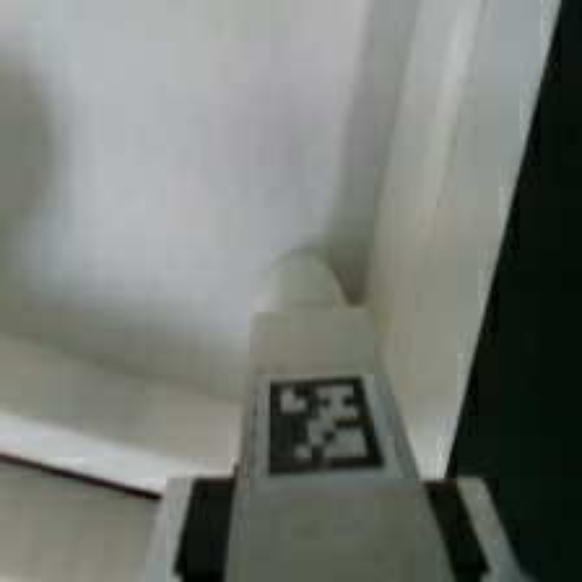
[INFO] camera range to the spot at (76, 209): 0.125 m.
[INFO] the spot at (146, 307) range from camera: 0.133 m.
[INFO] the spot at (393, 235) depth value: 0.124 m.
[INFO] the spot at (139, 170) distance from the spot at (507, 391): 0.140 m.
